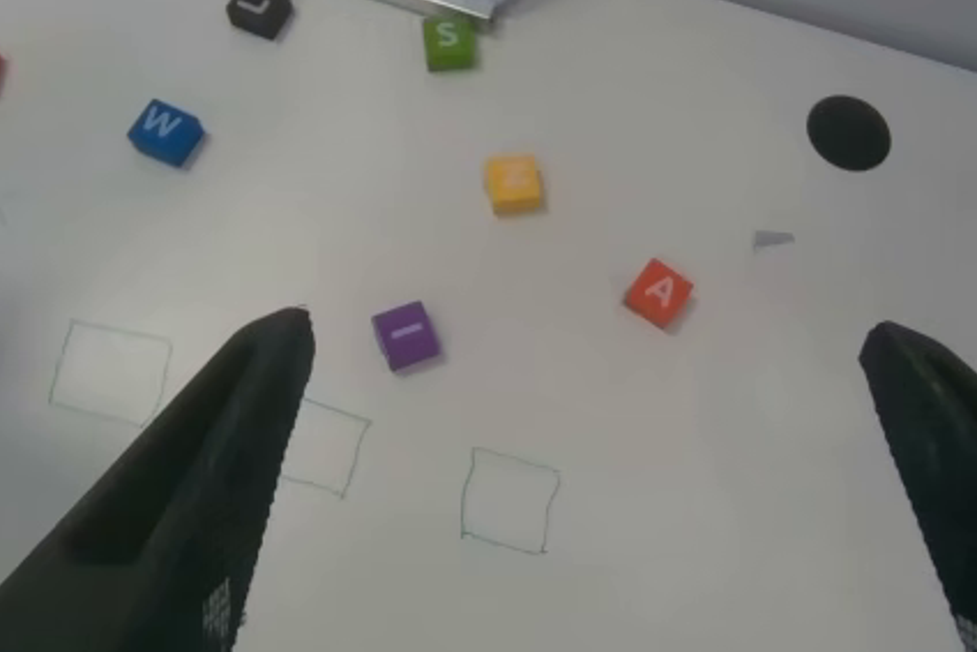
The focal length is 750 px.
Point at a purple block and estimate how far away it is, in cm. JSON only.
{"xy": [404, 326], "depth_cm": 41.6}
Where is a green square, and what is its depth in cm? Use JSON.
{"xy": [450, 40], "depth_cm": 47.2}
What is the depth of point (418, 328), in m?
0.42
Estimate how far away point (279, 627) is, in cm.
38.0
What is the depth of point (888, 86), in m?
0.52
